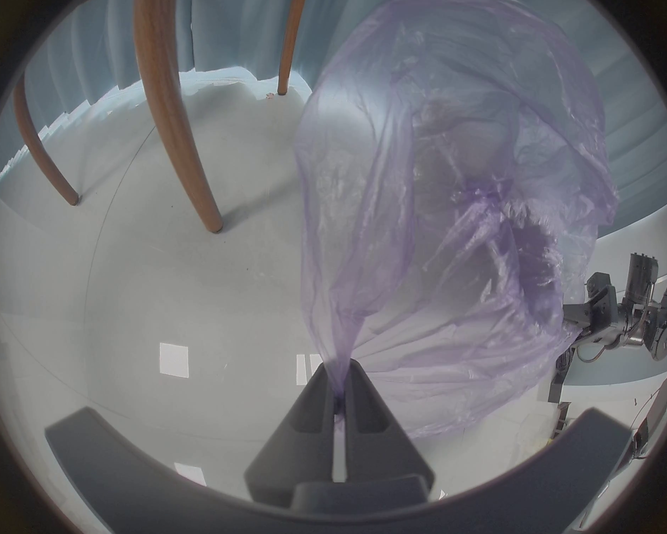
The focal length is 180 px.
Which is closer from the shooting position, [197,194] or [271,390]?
[197,194]

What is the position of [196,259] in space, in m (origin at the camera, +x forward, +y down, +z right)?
(0.233, -0.011, -0.202)

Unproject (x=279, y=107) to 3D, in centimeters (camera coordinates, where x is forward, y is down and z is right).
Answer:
(35.6, -39.6, -13.5)

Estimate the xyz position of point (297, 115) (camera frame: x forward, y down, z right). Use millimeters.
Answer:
(365, -371, -89)

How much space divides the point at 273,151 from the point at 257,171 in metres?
0.06

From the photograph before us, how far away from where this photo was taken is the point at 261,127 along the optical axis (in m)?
0.32

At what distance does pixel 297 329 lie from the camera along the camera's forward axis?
10.25 inches

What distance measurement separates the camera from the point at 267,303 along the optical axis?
25.5 cm

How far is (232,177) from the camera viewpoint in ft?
0.92

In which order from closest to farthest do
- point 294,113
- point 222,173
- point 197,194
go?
point 197,194 < point 222,173 < point 294,113

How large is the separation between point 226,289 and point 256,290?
0.146 feet

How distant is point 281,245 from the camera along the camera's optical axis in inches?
11.09

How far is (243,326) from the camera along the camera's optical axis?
0.24 metres

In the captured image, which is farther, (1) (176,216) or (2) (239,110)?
(2) (239,110)

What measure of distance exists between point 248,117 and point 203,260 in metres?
0.34

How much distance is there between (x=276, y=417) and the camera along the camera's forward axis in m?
0.22

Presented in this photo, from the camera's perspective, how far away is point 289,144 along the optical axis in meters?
0.34

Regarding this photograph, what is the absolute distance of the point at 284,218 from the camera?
294 millimetres

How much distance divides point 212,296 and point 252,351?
0.10 metres

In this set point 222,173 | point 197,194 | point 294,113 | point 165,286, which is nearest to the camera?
point 197,194

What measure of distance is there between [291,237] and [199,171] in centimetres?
16.5

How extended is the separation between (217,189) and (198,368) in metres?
0.28

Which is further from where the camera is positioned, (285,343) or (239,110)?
(239,110)
